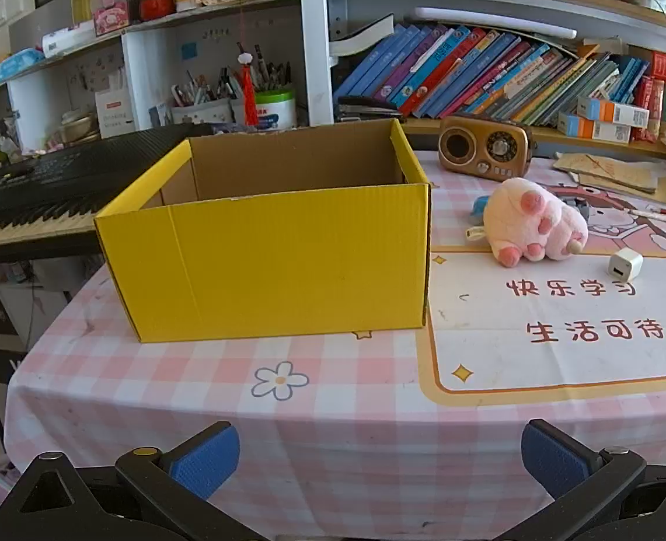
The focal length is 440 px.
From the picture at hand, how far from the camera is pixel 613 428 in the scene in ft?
0.779

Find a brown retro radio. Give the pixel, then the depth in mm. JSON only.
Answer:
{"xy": [486, 145], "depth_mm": 586}

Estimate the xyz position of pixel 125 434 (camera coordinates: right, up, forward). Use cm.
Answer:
(-17.0, -12.5, 30.5)

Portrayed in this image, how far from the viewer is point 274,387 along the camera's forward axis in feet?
0.958

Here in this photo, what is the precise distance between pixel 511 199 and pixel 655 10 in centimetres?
59.3

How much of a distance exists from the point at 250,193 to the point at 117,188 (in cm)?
32.9

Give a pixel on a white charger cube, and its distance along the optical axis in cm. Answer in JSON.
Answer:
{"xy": [624, 265], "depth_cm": 35.8}

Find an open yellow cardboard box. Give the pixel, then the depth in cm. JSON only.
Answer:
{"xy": [270, 261], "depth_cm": 30.0}

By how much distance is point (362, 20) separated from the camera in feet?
2.879

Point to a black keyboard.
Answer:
(2, 202)

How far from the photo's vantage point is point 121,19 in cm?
74.1

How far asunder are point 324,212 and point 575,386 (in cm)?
21.0

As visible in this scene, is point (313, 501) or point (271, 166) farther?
point (271, 166)

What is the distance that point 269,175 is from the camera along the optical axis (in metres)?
0.484

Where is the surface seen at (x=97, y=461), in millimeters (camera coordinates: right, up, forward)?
(-228, -171, 340)

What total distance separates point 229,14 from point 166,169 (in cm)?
73.5

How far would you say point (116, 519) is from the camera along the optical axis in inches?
2.43

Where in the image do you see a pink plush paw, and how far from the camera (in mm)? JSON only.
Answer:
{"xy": [536, 223], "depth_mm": 371}

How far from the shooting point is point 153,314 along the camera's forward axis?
328 mm

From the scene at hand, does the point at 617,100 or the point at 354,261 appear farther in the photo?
the point at 617,100

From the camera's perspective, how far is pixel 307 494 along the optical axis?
309mm

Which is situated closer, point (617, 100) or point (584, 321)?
point (584, 321)
